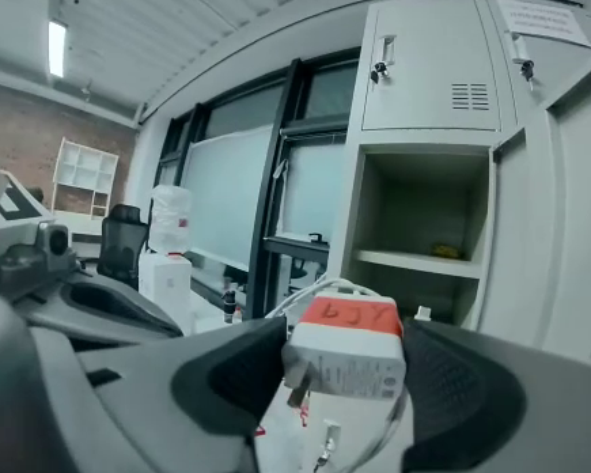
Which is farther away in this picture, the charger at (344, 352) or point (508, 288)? point (508, 288)
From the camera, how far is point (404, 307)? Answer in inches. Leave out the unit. 26.0
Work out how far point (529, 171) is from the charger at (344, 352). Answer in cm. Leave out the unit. 27.7
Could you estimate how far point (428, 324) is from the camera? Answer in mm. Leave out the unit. 75
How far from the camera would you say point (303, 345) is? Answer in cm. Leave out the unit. 8.5
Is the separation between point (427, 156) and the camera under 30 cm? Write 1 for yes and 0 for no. 0
